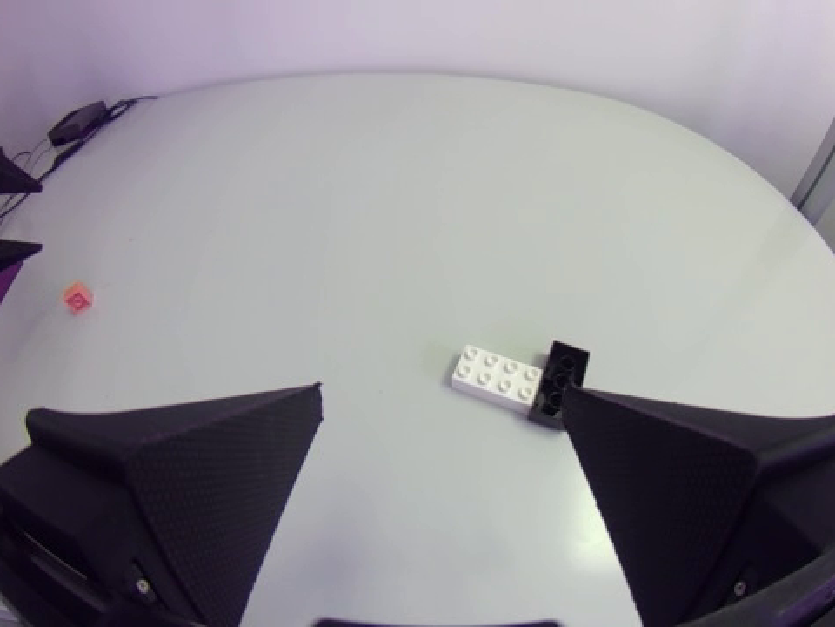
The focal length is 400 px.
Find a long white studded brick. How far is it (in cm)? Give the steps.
Pixel: (500, 380)
Edge pixels: (457, 365), (534, 392)
Apparent size = sqrt((534 - 457)**2 + (392 - 365)**2) = 82 px
Physical size ~ 6.0 cm
Distance from the camera = focal length * physical size / apparent size = 400 * 6.0 / 82 = 29.3 cm
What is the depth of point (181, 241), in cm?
40.1
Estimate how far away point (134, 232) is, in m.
0.417
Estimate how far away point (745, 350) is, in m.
0.315
